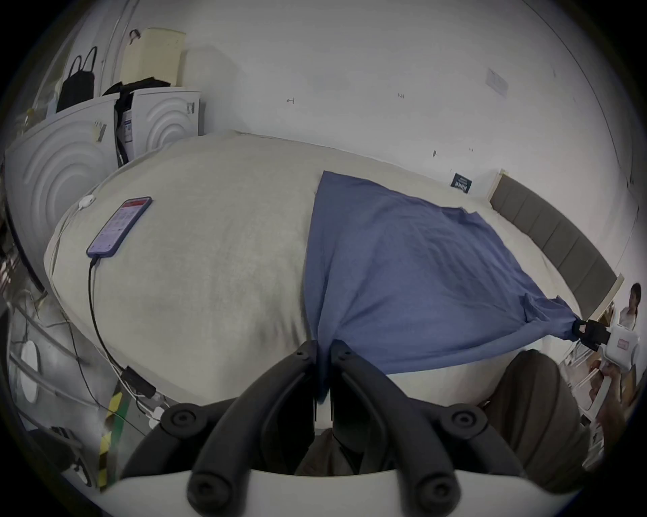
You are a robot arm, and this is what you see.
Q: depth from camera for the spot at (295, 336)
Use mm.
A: roughly 169 mm
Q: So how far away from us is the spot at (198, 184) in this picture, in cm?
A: roughly 34.0 cm
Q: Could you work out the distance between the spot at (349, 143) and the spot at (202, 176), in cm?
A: roughly 98.1 cm
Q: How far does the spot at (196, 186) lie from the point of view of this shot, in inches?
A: roughly 13.1 in
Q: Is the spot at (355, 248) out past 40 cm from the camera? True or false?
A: false
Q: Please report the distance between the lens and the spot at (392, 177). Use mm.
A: roughly 691 mm
